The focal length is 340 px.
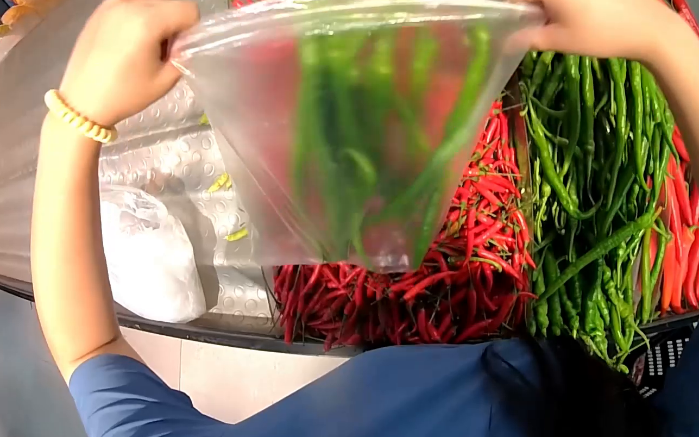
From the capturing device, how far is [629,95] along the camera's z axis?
0.306 m

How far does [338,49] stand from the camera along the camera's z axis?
243mm

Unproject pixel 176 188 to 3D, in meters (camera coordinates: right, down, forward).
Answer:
(-0.305, -0.055, 0.532)

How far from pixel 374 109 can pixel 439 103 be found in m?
0.061

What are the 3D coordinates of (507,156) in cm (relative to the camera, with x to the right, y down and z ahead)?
(21.6, -8.6, 41.6)

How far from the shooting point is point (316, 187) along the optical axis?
342 millimetres

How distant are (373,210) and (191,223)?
34.5 centimetres

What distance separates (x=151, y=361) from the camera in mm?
1473

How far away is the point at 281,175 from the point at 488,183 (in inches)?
10.31

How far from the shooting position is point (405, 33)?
0.255m

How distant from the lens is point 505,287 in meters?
0.421

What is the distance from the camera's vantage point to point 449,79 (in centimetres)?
27.4

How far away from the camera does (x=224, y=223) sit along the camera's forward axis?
0.538m

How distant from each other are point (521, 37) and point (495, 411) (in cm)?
26.2

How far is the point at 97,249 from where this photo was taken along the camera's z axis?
0.672 ft

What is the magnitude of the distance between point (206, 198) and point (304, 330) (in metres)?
0.273

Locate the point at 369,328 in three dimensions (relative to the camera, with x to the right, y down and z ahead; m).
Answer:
(0.027, 0.149, 0.436)

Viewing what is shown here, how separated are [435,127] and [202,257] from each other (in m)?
0.434
